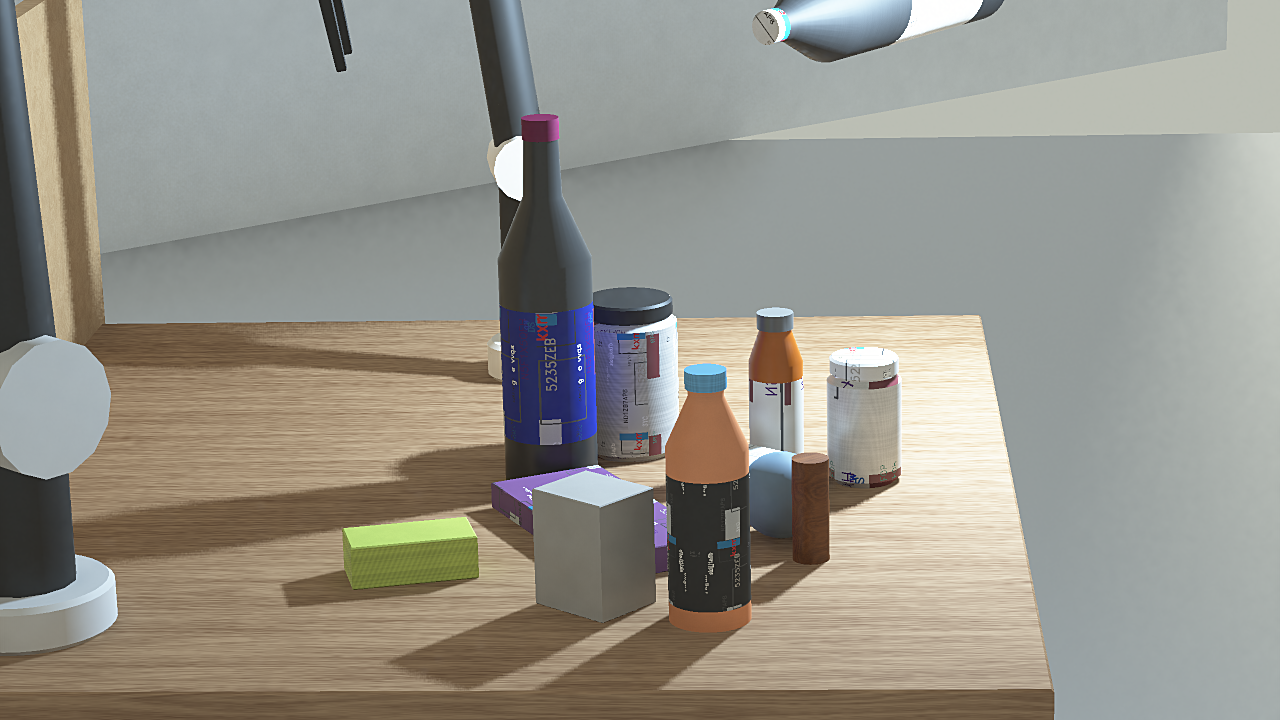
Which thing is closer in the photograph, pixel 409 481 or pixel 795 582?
pixel 795 582

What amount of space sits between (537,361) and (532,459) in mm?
83

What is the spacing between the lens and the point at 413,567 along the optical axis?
7.612ft

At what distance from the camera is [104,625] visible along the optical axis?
2234 millimetres

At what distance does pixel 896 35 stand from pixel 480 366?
491 mm

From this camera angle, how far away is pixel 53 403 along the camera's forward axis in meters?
2.18

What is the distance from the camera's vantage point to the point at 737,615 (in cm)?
221.5

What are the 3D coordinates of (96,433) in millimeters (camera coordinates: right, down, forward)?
(-384, 52, 2208)

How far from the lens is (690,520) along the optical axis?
219.2cm

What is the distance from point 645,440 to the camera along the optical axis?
2.60m

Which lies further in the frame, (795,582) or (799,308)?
(799,308)

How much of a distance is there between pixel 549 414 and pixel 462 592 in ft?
0.83

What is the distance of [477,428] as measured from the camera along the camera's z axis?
8.890 feet

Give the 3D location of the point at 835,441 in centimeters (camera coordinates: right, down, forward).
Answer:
(15.7, 6.6, 251.7)

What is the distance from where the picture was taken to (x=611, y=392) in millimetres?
2585

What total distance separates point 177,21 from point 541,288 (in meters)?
3.69

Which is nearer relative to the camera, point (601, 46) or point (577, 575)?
point (577, 575)

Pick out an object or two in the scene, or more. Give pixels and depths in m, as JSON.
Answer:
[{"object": "bottle", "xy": [708, 509], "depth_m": 2.187}, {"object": "box", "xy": [594, 546], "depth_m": 2.222}]
